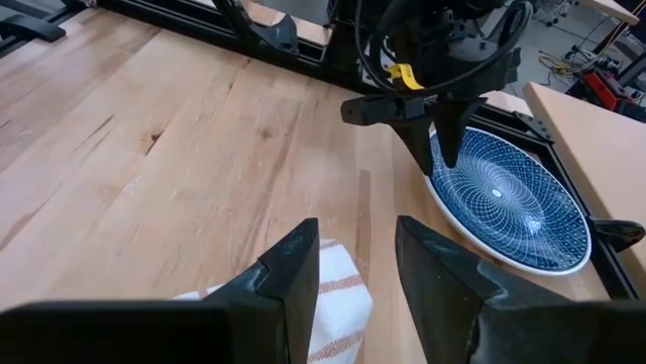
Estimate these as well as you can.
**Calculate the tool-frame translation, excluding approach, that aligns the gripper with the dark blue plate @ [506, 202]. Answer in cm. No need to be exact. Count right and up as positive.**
+22, -12

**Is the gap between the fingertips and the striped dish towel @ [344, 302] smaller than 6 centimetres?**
No.

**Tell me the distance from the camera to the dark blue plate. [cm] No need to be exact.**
41

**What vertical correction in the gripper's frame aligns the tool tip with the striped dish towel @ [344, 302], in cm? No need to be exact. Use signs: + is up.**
-7

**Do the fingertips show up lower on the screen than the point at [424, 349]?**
No.

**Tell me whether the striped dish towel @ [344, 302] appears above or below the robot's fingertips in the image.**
Below.

